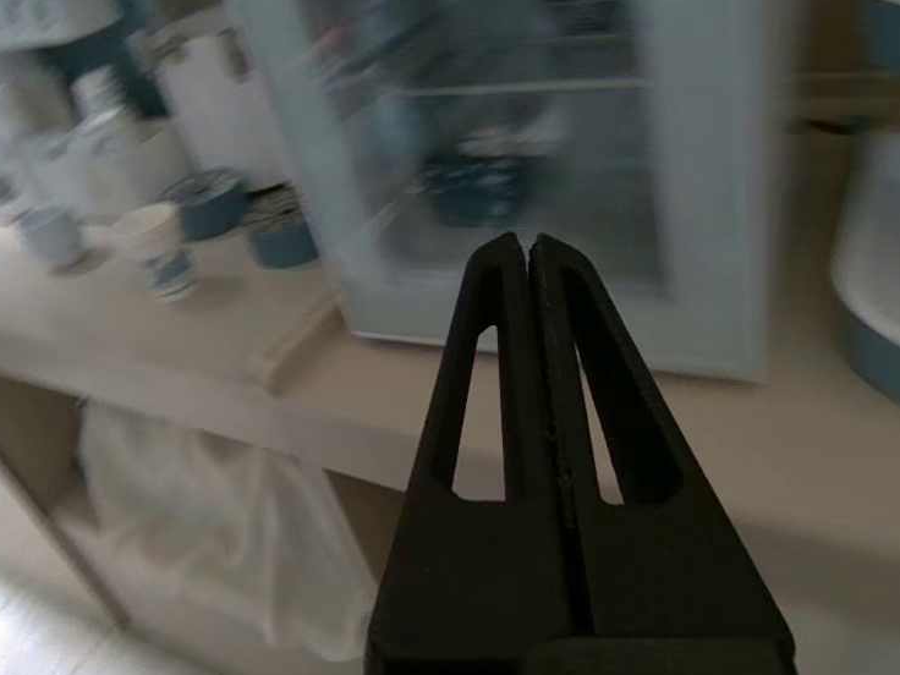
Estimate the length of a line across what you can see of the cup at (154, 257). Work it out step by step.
Physical size ≈ 11.1 cm
Edges: (141, 208), (166, 301)
Size in pixels = √((166 - 141)² + (301 - 208)²) = 96 px
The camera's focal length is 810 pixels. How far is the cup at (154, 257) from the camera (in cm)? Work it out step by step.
Distance from the camera = focal length · physical size / size in pixels = 810 · 11.1 / 96 = 93.7 cm
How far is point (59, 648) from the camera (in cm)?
171.9
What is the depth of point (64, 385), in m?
1.04
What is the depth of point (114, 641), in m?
1.69
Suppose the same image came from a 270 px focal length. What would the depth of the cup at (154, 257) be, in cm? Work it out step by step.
Distance from the camera = focal length · physical size / size in pixels = 270 · 11.1 / 96 = 31.2 cm
